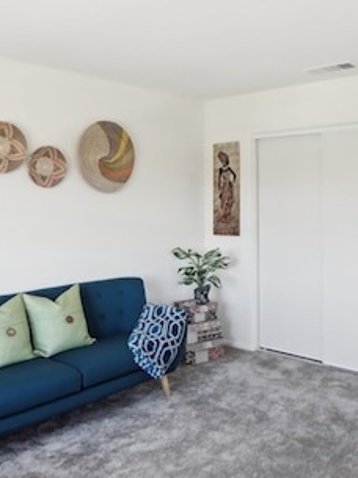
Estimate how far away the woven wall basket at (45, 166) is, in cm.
378.1
